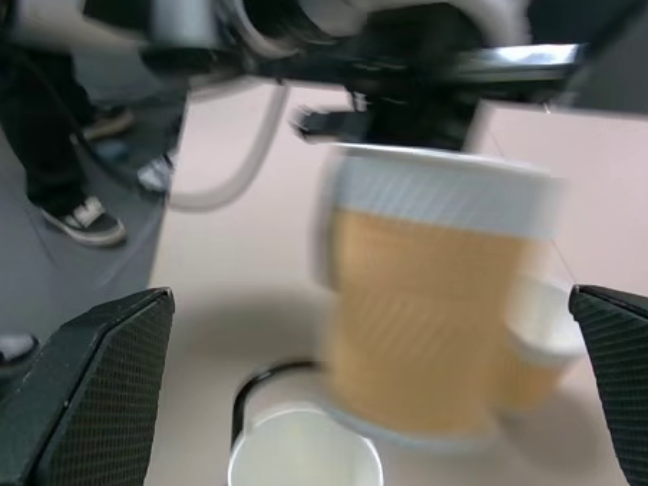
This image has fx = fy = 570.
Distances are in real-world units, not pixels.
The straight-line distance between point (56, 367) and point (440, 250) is 4.9 inches.
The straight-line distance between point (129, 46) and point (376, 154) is 8.8 inches.
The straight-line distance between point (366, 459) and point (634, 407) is 8.1 inches.
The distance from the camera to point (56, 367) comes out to 2.7 inches.
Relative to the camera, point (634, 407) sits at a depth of 3.4 inches.
